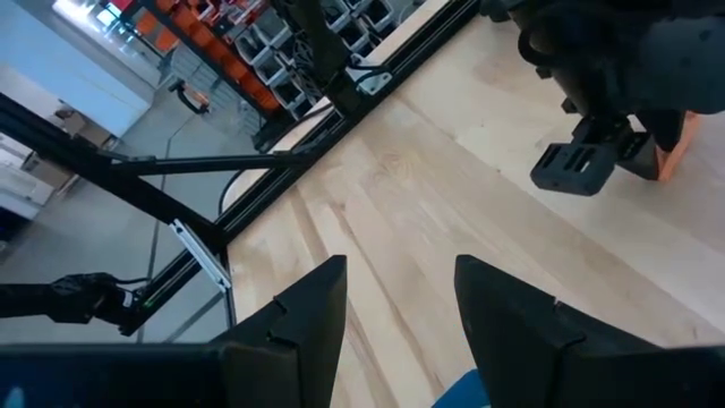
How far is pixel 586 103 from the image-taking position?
286mm

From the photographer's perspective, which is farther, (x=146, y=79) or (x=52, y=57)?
(x=146, y=79)

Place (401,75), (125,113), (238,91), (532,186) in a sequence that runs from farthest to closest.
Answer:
1. (125,113)
2. (238,91)
3. (401,75)
4. (532,186)

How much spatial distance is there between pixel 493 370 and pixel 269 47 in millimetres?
2195

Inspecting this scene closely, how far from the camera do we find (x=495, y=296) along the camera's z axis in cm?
7.8

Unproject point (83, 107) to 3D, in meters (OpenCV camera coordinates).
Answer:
(-3.751, -1.326, 4.831)

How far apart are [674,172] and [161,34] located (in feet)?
8.727

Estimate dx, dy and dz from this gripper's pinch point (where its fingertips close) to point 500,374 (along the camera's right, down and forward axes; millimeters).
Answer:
(19, 18, -31)

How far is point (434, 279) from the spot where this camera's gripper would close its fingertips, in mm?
302

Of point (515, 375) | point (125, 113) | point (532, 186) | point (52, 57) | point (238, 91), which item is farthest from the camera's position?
point (125, 113)

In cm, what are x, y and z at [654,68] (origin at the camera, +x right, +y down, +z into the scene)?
(19.1, -9.1, 23.8)

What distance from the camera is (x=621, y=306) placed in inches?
11.21

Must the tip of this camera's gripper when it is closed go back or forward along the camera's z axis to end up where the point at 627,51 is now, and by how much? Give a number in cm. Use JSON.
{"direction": "forward", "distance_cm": 13.1}

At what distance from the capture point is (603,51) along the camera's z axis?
24.7 centimetres

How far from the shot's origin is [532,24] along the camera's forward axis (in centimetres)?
25.5

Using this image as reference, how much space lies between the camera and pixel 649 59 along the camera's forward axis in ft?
0.777

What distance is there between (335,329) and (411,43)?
2.212 ft

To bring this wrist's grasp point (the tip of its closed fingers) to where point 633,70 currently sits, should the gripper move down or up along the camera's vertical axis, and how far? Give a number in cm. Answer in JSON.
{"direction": "up", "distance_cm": 11.1}

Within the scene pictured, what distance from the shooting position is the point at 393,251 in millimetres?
452

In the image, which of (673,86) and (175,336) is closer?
(673,86)

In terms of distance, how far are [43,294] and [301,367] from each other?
778mm

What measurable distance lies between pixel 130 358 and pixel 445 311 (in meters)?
0.363

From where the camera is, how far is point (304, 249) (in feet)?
1.828

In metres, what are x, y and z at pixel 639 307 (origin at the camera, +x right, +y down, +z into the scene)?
(0.211, 0.078, 0.278)

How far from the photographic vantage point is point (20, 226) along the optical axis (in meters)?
5.327

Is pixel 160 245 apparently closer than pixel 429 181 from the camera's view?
No

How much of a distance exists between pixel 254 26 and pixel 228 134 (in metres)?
1.545
